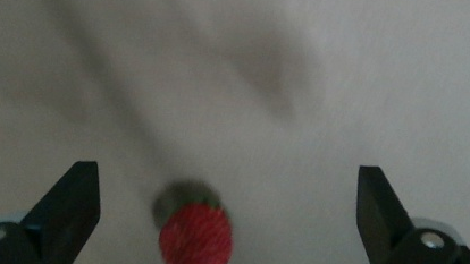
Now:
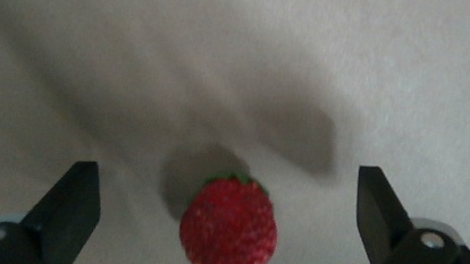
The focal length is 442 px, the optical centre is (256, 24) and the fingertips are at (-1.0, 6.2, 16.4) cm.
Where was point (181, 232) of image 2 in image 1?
[162, 236]
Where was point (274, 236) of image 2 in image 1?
[229, 250]
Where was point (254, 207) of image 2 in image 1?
[218, 228]
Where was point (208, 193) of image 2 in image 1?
[184, 213]
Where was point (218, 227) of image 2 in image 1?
[188, 240]
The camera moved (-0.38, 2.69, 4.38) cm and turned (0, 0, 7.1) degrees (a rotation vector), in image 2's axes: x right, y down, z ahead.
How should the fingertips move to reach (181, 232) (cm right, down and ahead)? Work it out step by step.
In image 1: (162, 236)
Lens distortion: small
With the camera's turn undone = (162, 236) rotated by (0, 0, -7.1) degrees = (189, 246)
Disparity in y = 246 − 232 = 14 px
Pixels from centre = 246 − 24 = 222 px
Depth = (focal length × move down − pixels from centre × move ahead) ÷ disparity = (442 × 2.69 − 222 × 4.38) ÷ 14 = (1188.98 − 972.36) ÷ 14 = 216.62 ÷ 14 = 15.5 cm
Right of the camera ≈ -2.7 cm
Down from the camera ≈ 7.5 cm
Offset = (right, down, depth) − fingertips = (-2.7, 7.5, 15.5) − (-1.0, 6.2, 16.4) = (-1.7, 1.3, -0.9) cm
Between the fingers? maybe
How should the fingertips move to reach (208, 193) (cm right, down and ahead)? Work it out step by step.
In image 1: (184, 213)
Lens distortion: small, but there's too little parallax to triangulate reliably
Estimated depth ≈ 14.7 cm
Right of the camera = (x − centre x) × depth ÷ focal length = (208 − 256) × 14.7 ÷ 442 = -1.6 cm
Down from the camera = (y − centre y) × depth ÷ focal length = (193 − 24) × 14.7 ÷ 442 = 5.6 cm
Offset = (right, down, depth) − fingertips = (-1.6, 5.6, 14.7) − (-1.0, 6.2, 16.4) = (-0.6, -0.6, -1.7) cm
Between the fingers? yes
